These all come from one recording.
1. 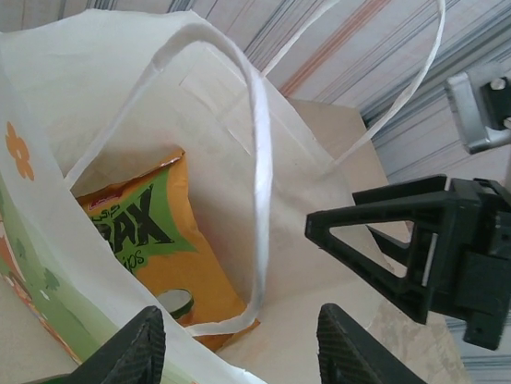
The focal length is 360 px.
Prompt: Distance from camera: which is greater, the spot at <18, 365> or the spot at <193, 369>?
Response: the spot at <18, 365>

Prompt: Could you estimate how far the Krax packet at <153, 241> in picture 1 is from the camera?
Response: 280 millimetres

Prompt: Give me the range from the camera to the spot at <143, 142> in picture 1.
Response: 291 millimetres

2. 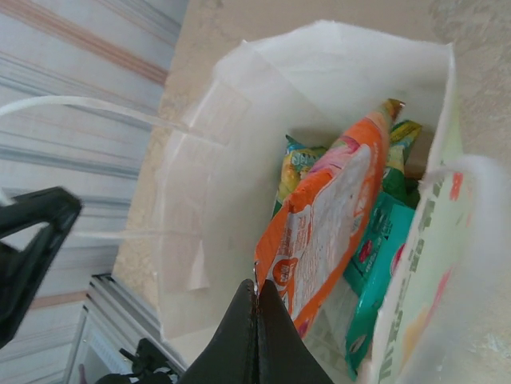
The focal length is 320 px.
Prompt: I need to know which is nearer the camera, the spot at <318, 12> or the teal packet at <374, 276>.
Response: the teal packet at <374, 276>

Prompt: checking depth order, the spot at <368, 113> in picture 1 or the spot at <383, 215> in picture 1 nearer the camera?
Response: the spot at <383, 215> in picture 1

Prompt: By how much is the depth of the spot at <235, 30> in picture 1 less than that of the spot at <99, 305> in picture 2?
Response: 201 millimetres

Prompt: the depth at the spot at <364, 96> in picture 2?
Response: 227 millimetres

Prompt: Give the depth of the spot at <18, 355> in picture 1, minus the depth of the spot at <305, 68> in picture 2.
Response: 94 millimetres

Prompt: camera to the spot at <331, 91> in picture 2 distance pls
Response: 235 millimetres

